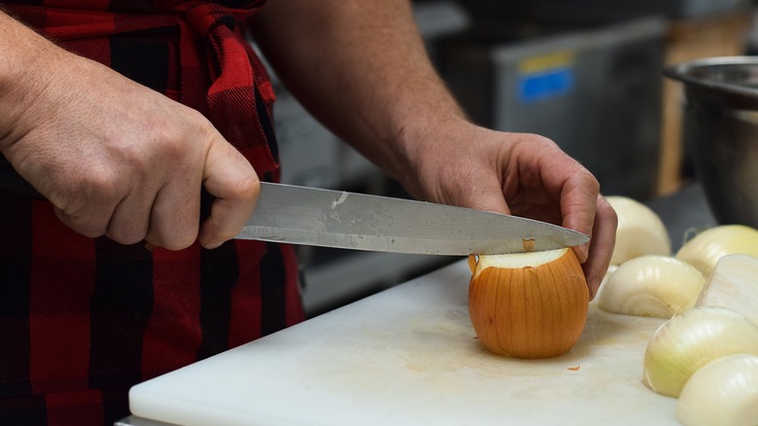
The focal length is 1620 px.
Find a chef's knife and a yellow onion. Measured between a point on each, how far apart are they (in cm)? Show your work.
Chef's knife: at (395, 224), depth ~ 109.0 cm
Yellow onion: at (528, 302), depth ~ 107.0 cm
Offset across the image ~ 10.2 cm
Depth offset = 109.0 - 107.0 = 2.0 cm
Straight-line distance = sqrt(offset across the image**2 + depth offset**2) = sqrt(10.2**2 + 2.0**2) = 10.4 cm
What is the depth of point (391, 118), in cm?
127.5
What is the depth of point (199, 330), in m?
1.174
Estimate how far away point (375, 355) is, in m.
1.071
